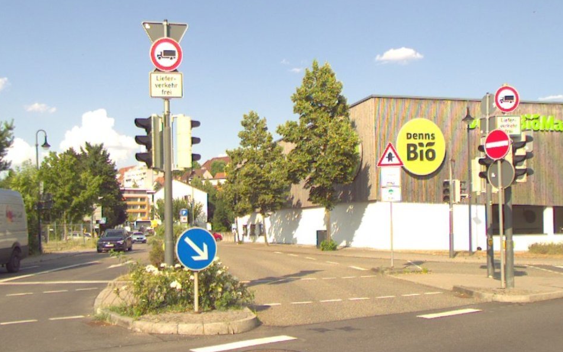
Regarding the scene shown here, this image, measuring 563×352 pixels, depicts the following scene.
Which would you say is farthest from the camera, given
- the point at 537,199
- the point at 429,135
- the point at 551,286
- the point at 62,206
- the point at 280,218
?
the point at 62,206

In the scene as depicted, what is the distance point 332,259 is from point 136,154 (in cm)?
1463

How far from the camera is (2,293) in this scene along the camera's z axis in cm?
1163

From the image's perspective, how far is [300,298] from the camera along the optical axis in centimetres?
1133

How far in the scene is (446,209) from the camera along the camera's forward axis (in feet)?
111

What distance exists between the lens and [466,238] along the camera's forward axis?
3370cm

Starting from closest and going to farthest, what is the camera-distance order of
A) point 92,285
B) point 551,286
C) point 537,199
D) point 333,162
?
point 92,285
point 551,286
point 333,162
point 537,199

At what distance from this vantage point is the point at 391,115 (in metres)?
32.7

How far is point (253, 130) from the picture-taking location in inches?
1680

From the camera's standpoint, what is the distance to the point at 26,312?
350 inches

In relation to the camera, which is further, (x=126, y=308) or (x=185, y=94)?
(x=185, y=94)

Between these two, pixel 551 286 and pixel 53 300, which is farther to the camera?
pixel 551 286

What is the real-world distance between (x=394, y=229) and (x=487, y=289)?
20.3m

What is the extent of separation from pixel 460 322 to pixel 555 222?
97.7 ft

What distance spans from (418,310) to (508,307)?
1.82 meters

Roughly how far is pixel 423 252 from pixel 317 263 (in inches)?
346

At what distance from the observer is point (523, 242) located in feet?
115

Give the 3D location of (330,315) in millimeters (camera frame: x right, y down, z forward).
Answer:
(758, 2113, 9208)

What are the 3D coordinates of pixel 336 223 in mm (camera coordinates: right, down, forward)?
(3432, 2915, 37404)

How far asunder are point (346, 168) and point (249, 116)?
13869 millimetres

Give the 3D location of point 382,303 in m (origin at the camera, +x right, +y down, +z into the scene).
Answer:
(1.83, 2.25, 10.80)

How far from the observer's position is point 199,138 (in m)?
10.6

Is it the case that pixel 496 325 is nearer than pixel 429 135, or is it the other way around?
pixel 496 325
